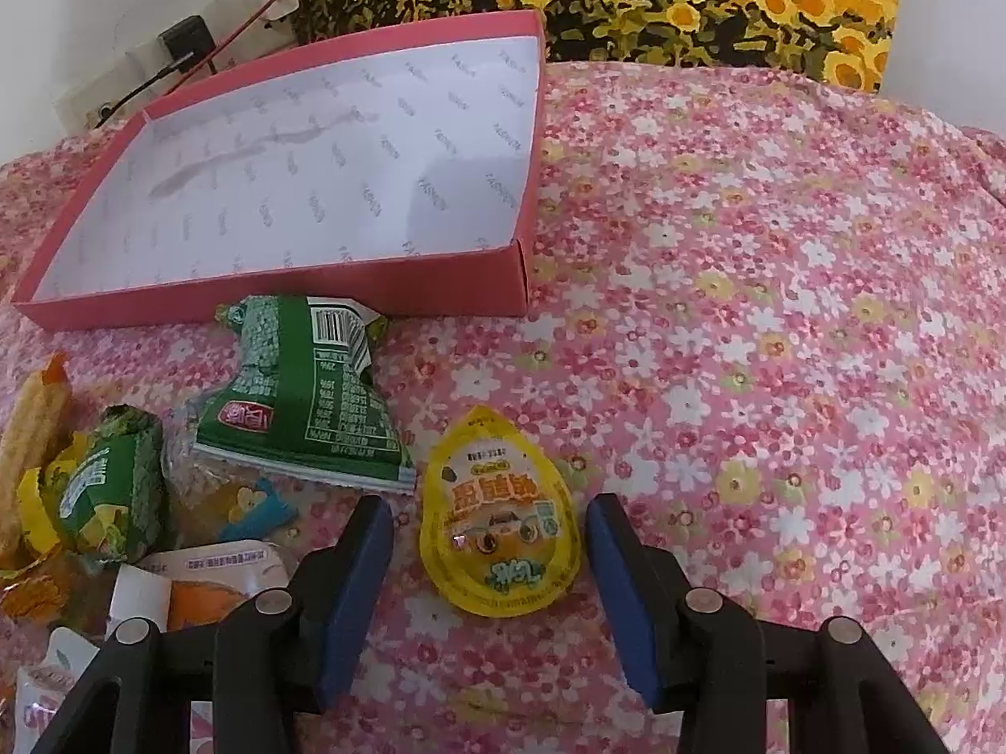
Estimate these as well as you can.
Relative to the camera, what is the 3D location of the green packet? Give three values in inches along the axes x right, y down, z forward. -> [-1.8, 0.2, 4.4]
Give the yellow drop-shaped jelly cup's coordinates in the camera frame, in inches, with axes x right, y down, z forward. -> [0.1, 1.2, 4.1]
